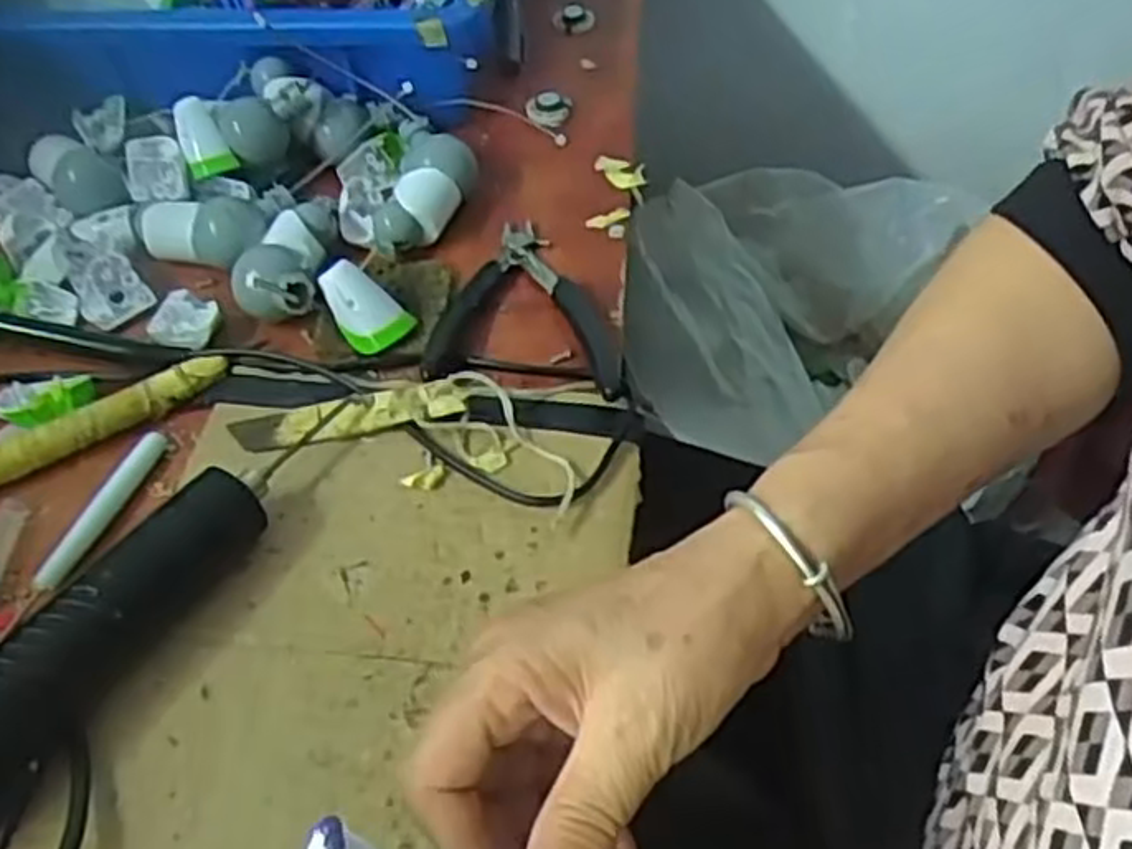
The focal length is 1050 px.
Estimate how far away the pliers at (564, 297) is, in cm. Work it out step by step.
Edges: (423, 356), (621, 357)
Physical span across the line of sight ≈ 9.3 cm
Apparent span = √((621 − 423)² + (357 − 356)²) = 198 px
Depth = focal length × physical span ÷ apparent span = 1050 × 9.3 ÷ 198 = 49.3 cm
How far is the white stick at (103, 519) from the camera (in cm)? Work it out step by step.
Edges: (162, 433), (39, 592)
Physical span across the line of sight ≈ 8.2 cm
Apparent span = √((162 − 39)² + (592 − 433)²) = 201 px
Depth = focal length × physical span ÷ apparent span = 1050 × 8.2 ÷ 201 = 42.8 cm
